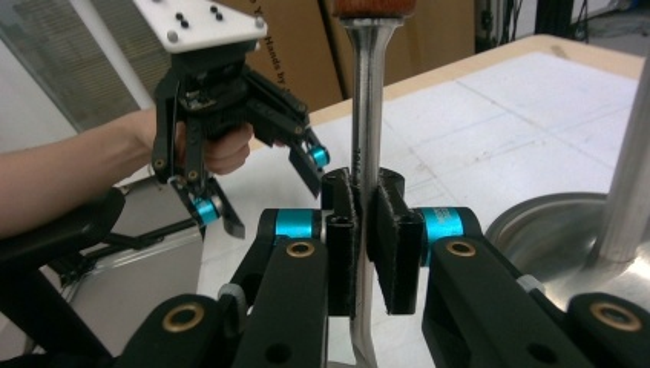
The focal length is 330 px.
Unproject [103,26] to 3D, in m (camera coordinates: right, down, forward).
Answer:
(-1.156, -0.813, 1.720)

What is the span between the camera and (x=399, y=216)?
0.078 metres

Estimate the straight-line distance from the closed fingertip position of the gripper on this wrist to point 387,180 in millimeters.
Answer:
20

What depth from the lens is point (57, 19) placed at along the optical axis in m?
2.087

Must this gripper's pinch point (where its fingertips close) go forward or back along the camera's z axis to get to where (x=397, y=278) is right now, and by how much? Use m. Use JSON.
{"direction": "back", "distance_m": 0.033}

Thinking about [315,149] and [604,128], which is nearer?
[315,149]

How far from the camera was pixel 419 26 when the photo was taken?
1.753m

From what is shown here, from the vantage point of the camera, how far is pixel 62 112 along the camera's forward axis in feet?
7.742

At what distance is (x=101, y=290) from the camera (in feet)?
4.390

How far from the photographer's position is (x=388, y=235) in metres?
0.082

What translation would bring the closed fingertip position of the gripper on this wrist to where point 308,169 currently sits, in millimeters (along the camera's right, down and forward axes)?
(-21, -16, 127)

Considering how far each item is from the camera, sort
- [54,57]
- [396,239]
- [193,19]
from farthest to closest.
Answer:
1. [54,57]
2. [193,19]
3. [396,239]

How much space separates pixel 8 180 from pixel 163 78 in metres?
0.202

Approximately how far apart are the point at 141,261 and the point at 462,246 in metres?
1.601

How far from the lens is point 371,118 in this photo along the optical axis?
0.280ft

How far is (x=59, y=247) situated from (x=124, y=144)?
0.414 feet

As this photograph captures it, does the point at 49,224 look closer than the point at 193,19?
No

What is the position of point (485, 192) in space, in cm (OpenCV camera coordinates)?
(14.2, 0.8, 29.6)

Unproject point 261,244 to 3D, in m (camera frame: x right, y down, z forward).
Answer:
(-0.015, 0.014, 0.078)

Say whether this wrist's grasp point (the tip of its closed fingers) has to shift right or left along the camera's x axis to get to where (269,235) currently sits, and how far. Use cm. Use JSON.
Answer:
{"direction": "left", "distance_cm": 2.2}

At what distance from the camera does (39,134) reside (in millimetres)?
2361

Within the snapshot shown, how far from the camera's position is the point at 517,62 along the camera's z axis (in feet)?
1.581

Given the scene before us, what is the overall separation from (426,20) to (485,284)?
1969mm

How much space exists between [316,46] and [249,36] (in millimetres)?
1698

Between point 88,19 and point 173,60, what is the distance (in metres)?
1.971

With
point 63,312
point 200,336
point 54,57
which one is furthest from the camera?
point 54,57

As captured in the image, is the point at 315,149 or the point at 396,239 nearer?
the point at 396,239
